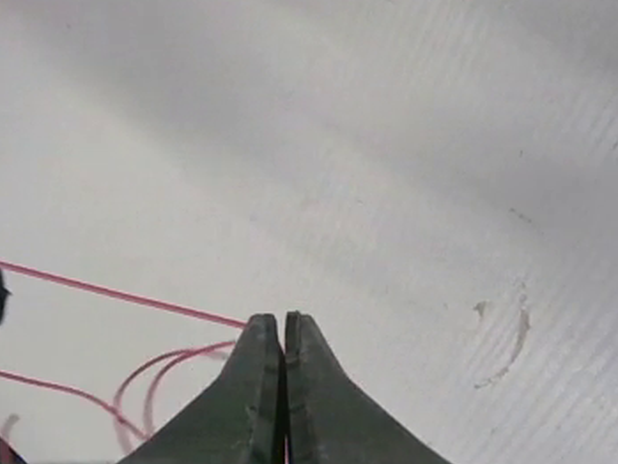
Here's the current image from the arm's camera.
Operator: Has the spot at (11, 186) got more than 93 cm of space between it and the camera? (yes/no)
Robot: No.
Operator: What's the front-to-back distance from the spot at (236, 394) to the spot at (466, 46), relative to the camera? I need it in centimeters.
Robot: 15.6 cm.
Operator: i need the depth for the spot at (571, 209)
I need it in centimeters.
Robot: 24.9 cm.
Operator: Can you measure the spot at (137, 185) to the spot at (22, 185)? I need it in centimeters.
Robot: 7.8 cm.
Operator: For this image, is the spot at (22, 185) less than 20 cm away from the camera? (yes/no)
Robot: No.
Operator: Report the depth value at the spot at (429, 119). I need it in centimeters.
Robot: 26.7 cm.
